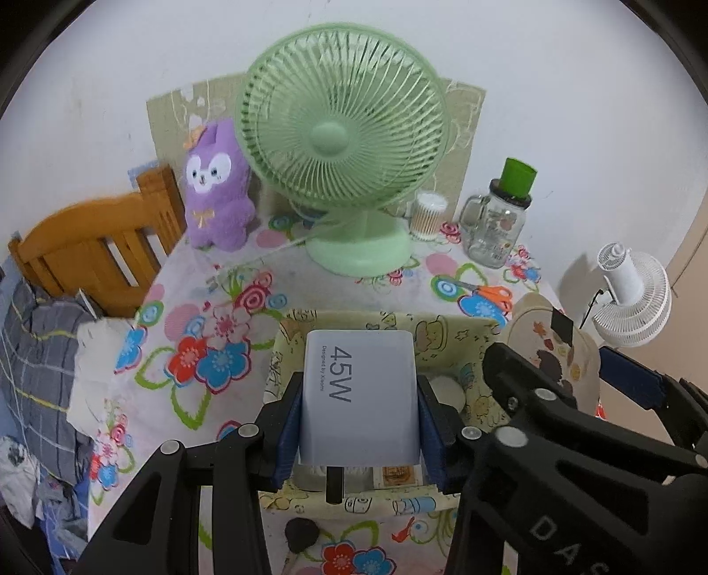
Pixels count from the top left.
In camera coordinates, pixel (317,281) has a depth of 15 in.
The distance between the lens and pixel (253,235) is 18 in.
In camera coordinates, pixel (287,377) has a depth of 8 in.
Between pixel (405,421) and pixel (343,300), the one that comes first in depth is pixel (405,421).
